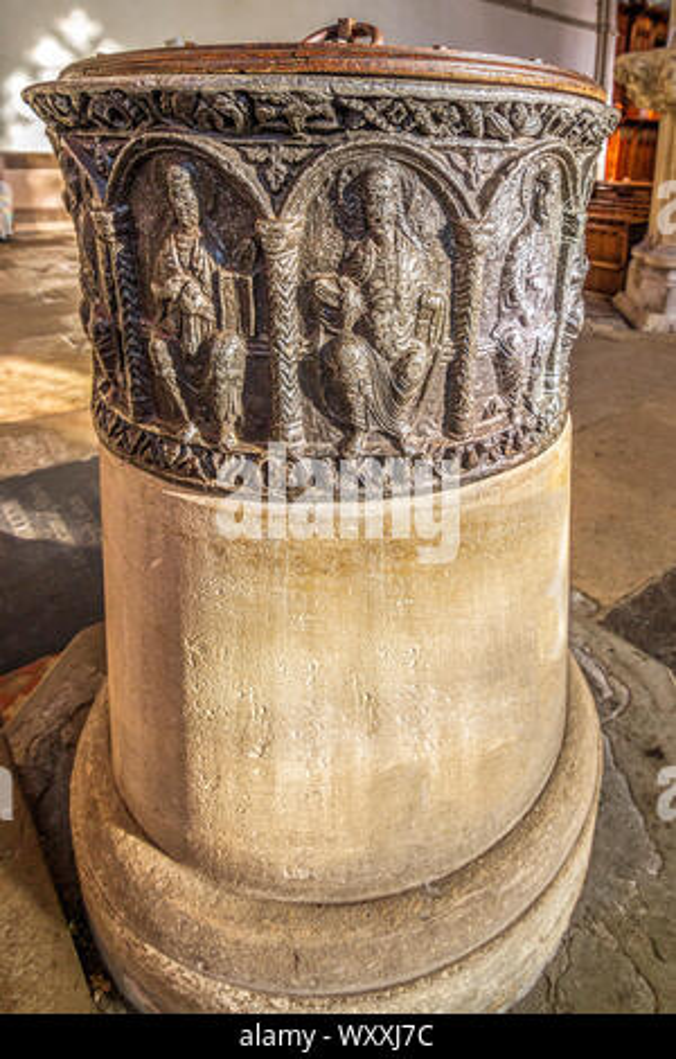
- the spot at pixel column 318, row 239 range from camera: 103 centimetres
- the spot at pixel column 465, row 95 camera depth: 98 centimetres
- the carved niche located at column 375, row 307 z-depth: 105 centimetres
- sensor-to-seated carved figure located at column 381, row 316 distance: 106 centimetres
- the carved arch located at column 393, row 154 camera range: 100 centimetres
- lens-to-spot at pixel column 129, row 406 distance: 118 centimetres
